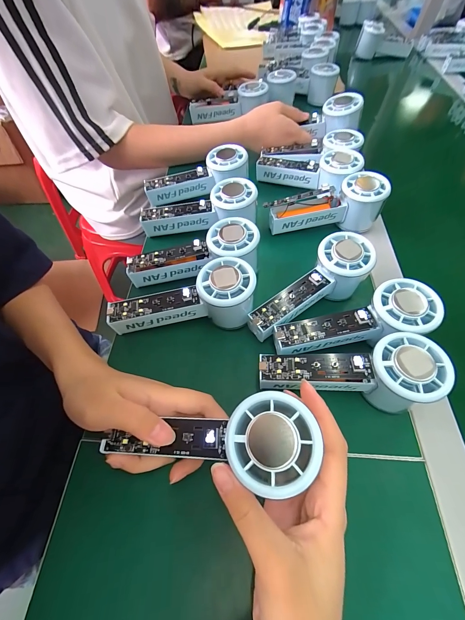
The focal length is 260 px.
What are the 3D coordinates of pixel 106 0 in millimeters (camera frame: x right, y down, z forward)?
(-193, -474, 404)

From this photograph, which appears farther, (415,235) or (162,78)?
(415,235)

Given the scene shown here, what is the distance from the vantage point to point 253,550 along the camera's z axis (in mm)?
144

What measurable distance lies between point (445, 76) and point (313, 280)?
0.93m

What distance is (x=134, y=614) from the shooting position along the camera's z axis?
185 mm

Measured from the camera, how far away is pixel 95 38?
345 millimetres

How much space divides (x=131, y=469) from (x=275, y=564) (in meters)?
0.11

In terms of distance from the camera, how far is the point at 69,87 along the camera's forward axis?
1.139 ft

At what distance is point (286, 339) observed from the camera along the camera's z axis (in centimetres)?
25.0

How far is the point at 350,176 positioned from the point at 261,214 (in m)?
0.13

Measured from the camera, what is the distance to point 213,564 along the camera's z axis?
0.638ft

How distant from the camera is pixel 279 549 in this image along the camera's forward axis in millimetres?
144

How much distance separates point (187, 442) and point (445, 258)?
2023 millimetres

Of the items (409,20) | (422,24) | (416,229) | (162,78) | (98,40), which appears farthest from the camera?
(416,229)

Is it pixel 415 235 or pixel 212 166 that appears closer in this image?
pixel 212 166

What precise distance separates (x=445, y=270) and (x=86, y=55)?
2.02 m

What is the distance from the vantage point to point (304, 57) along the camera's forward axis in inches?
23.98

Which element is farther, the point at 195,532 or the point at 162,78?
the point at 162,78

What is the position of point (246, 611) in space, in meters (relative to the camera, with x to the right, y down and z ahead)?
(0.010, 0.201, 0.176)

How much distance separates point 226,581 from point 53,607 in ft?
0.40

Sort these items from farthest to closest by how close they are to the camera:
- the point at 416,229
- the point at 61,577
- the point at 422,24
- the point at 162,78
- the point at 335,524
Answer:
the point at 416,229 → the point at 422,24 → the point at 162,78 → the point at 61,577 → the point at 335,524

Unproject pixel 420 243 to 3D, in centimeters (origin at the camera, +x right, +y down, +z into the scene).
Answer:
(119.7, -42.3, 168.4)

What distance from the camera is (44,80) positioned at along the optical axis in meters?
0.33
